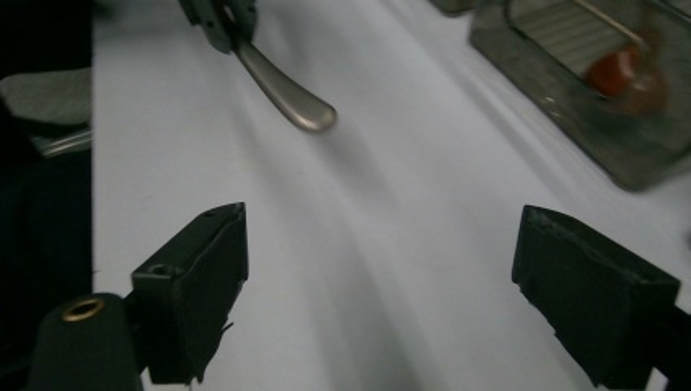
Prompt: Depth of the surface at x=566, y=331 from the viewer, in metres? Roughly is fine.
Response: 0.08 metres.

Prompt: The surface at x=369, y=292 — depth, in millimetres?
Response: 161 millimetres.

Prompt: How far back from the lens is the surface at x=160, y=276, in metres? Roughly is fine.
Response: 0.06 metres.

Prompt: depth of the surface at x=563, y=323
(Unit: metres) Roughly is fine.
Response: 0.08 metres.

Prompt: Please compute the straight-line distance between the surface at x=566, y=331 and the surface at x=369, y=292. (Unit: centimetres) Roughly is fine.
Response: 9 centimetres.

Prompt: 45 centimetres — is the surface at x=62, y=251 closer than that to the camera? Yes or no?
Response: Yes.

